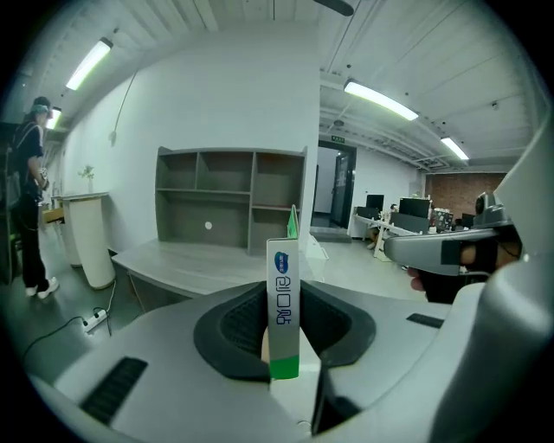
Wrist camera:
How far off is pixel (234,155) from whoever took this picture, in m? Digits only. -> 0.648
How far off is pixel (217,132) from whoever took this picture, in m? Digits only. -> 0.676
How far off is pixel (278,288) from whoever took this picture, in m? Digits only. -> 0.097
How far off is pixel (377,141) from whoever took this picture, in m? Digits only. -> 2.789
How far off is pixel (372,270) from whoever took this picture, in m? Digits only. -> 1.925
How far off is pixel (371,168) from whoever took this picture, in m? Digits only. -> 3.254
dist pixel (377,141) to pixel (372,270), in m? Digits only. -> 3.376
Quick one: depth of pixel (182,170), in m? Digits only. -> 0.702
